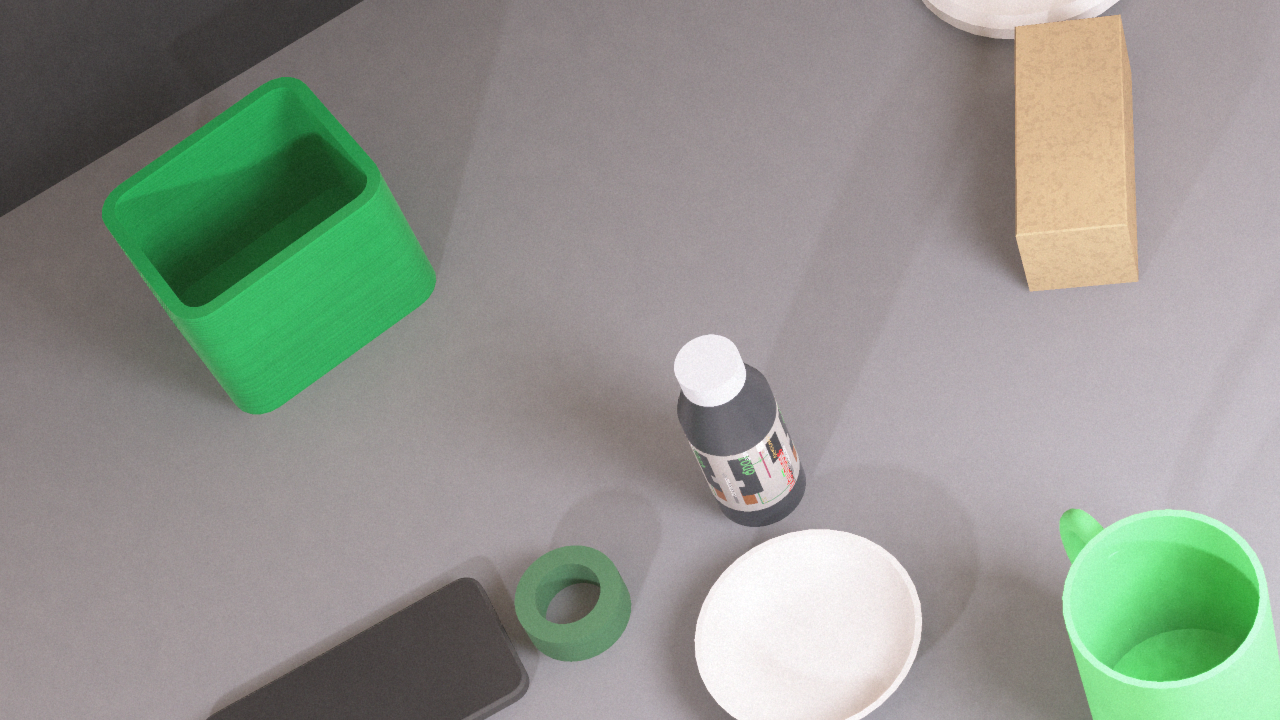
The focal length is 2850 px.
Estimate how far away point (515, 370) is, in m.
1.433
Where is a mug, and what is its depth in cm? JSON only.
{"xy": [1169, 619], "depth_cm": 124.8}
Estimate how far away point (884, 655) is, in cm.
128.5
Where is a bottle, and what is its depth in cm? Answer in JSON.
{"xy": [737, 433], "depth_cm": 128.2}
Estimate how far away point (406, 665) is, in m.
1.344
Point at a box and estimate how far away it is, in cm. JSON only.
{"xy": [1075, 154], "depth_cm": 135.7}
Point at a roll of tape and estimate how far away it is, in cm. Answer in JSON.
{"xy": [582, 631], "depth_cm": 131.6}
